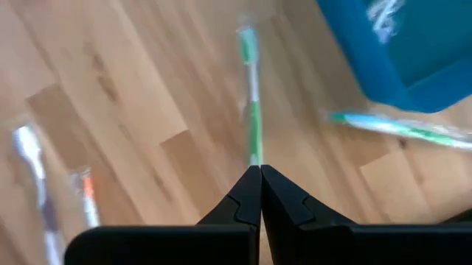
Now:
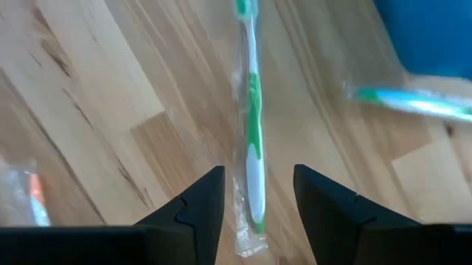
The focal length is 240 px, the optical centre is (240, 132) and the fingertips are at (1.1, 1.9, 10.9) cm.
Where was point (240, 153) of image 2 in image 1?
[244, 161]
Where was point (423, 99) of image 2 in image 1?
[380, 121]
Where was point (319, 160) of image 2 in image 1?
[305, 167]
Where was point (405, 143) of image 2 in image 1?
[370, 153]
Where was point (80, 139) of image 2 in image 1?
[123, 151]
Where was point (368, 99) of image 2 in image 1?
[338, 121]
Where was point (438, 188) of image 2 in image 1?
[396, 188]
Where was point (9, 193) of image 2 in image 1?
[69, 192]
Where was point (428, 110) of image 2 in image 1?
[384, 129]
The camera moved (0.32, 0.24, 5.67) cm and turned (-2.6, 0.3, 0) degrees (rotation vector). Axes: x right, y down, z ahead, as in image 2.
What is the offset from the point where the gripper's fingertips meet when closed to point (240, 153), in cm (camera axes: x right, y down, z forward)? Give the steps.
Same point in image 1: (244, 161)
Lens distortion: small
With the camera's turn undone = (244, 161) rotated by (2.6, -0.3, 0) degrees = (243, 150)
Shift in x = 243 - 240 = 3 px, too small to triangulate
Depth by eye ≈ 17.4 cm
Right of the camera = (x - centre x) * depth / focal length = (240 - 240) * 17.4 / 240 = 0.0 cm
Down from the camera = (y - centre y) * depth / focal length = (153 - 132) * 17.4 / 240 = 1.5 cm
From the fingertips = (right, down, depth) - fingertips = (0.0, 1.5, 17.4) - (1.1, 1.9, 10.9) = (-1.1, -0.4, 6.5) cm
Between the fingers? no
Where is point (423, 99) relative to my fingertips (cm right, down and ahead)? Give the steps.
Same point in image 1: (380, 121)
Lens distortion: small
With the camera's turn undone = (380, 121) rotated by (2.6, -0.3, 0) degrees = (379, 110)
Shift in x = 379 - 423 = -44 px
Pixels from centre = 379 - 240 = 139 px
Depth = (focal length * move right - pixels from centre * move ahead) / shift = (240 * 0.32 - 139 * 5.67) / (-44) = (76.8 - 788.13) / (-44) = -711.33 / (-44) = 16.2 cm
Right of the camera ≈ 12.5 cm
Down from the camera ≈ -2.2 cm
From the fingertips = (right, down, depth) - fingertips = (12.5, -2.2, 16.2) - (1.1, 1.9, 10.9) = (11.4, -4.1, 5.3) cm
Between the fingers? no
